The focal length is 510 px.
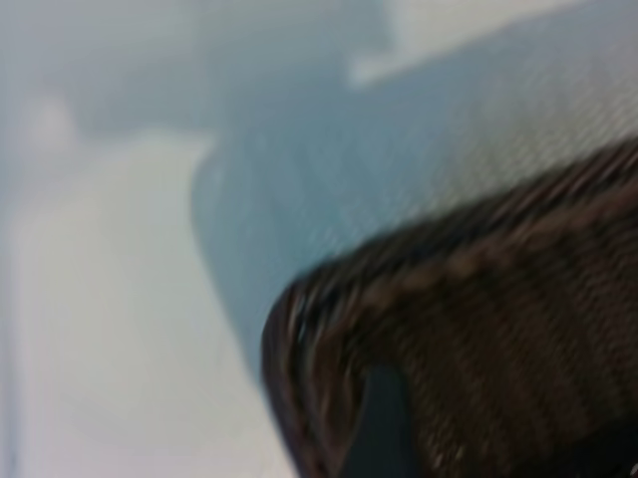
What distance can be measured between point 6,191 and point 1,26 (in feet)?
0.250

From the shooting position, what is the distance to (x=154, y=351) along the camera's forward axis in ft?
0.837

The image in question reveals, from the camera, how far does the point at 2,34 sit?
23.9cm

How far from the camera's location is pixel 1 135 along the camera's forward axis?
0.242 meters

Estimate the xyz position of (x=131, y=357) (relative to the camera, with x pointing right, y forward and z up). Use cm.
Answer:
(-9.5, 25.4, -6.4)

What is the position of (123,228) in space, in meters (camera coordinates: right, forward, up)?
(-0.098, 0.250, -0.001)

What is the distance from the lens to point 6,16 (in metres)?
0.239

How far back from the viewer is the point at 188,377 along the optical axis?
0.258 meters

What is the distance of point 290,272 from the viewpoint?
10.21 inches

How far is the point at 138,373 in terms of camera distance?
10.05 inches

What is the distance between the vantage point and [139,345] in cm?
25.4

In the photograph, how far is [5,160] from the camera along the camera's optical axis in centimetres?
24.2

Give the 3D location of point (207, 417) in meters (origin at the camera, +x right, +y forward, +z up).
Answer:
(-0.059, 0.260, -0.097)
